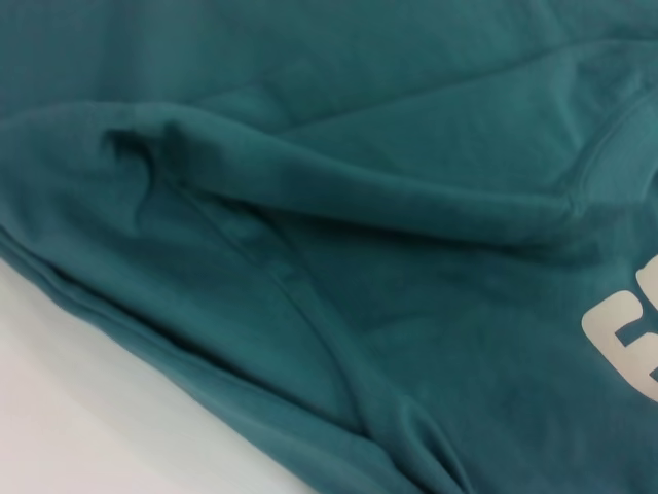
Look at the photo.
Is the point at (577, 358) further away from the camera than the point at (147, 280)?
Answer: yes
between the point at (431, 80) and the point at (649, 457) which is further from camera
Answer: point at (431, 80)
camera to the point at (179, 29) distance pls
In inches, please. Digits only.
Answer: 10.3
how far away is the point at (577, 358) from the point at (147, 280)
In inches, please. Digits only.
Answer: 6.5
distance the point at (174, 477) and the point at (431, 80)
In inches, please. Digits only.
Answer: 7.7
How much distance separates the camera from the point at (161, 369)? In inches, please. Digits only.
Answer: 8.2
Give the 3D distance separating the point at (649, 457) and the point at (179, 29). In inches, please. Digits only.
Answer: 9.9
